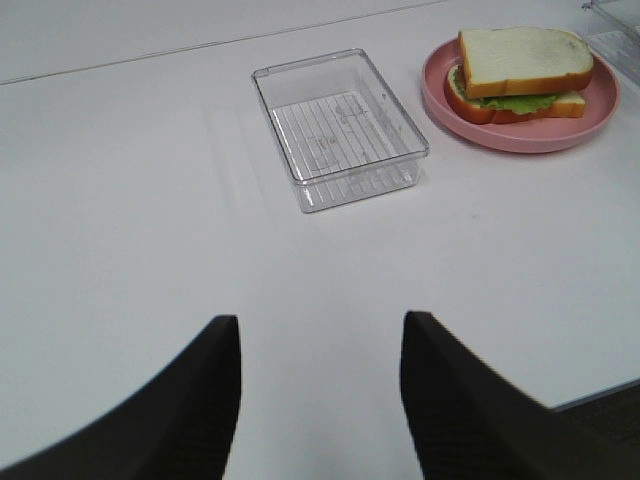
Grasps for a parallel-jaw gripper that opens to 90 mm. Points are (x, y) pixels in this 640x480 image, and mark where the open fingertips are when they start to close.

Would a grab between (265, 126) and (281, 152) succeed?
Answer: No

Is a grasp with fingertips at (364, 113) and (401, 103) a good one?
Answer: Yes

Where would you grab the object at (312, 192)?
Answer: [[251, 143], [295, 134]]

